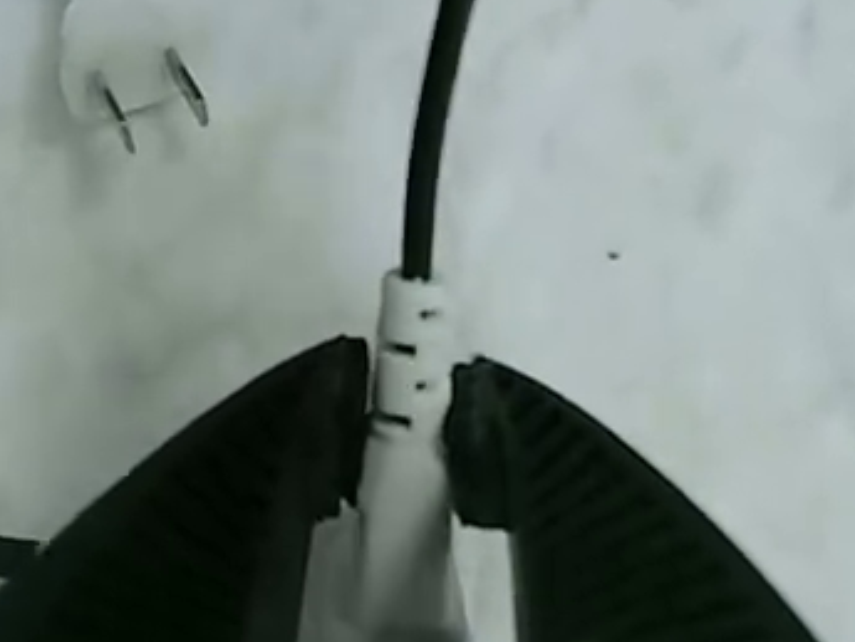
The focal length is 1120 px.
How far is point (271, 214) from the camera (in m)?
0.192
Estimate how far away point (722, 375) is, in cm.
16.9
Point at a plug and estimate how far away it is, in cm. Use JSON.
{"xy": [125, 70], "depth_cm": 19.6}
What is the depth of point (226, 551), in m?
0.098
